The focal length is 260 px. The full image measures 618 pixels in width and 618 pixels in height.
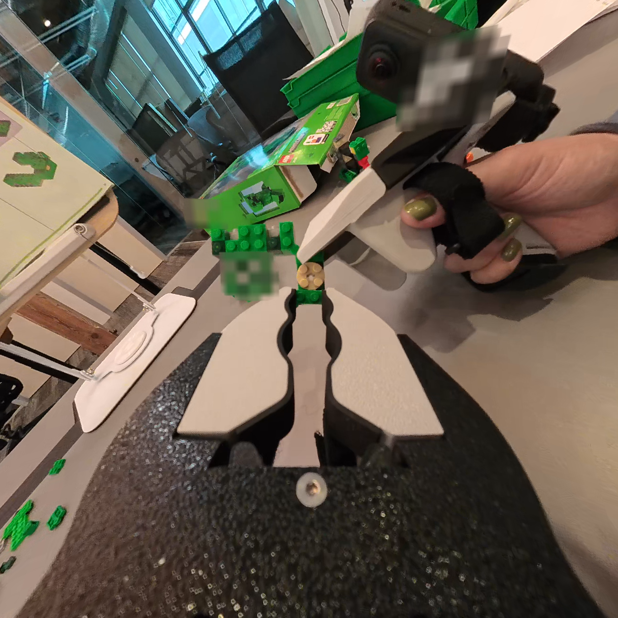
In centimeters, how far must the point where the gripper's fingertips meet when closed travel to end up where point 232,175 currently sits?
46.9

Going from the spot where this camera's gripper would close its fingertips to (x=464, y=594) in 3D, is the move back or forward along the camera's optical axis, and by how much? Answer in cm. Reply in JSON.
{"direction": "back", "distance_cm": 10.6}

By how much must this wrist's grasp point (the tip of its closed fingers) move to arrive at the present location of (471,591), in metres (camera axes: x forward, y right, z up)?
(-0.105, 0.024, -0.051)

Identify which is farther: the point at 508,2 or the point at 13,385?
the point at 13,385

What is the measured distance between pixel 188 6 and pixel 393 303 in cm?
638.3

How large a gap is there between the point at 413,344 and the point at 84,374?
19.88 inches

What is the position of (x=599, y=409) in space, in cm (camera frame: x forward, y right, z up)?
(11.7, 13.1, -4.6)

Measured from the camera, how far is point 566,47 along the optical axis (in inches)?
12.37

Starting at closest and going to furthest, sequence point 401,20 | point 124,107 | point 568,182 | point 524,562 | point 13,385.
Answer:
point 524,562
point 568,182
point 401,20
point 13,385
point 124,107

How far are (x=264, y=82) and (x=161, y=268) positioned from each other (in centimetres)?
285.6

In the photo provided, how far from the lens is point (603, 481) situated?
4.11 inches

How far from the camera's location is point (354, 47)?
1.343ft

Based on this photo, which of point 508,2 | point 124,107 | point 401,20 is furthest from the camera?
point 124,107

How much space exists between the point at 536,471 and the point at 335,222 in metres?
0.146

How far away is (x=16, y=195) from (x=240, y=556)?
46.9 centimetres

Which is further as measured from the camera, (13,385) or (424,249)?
(13,385)

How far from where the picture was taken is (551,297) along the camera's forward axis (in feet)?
0.511

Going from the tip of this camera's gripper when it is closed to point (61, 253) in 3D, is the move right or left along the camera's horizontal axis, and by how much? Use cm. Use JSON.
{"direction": "left", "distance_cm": 31.0}

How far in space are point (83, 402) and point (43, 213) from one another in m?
0.276

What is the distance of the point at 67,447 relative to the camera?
34.9 centimetres

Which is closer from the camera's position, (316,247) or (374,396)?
(374,396)

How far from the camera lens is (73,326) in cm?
194.9

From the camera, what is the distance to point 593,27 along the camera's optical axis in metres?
0.312

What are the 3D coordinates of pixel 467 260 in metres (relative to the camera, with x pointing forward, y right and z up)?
(0.153, 0.094, 0.028)

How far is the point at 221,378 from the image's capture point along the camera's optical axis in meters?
0.077

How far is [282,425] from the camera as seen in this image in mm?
72

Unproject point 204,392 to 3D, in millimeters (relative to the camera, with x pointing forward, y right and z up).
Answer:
(73, -29, -23)
